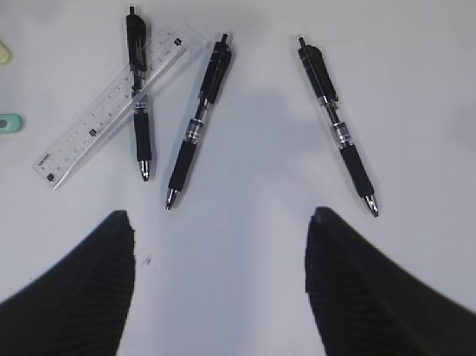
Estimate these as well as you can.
gripper advance to level with the ruler at (110, 109): 22.3 cm
the ruler at (110, 109) lateral displacement: 8.2 cm to the left
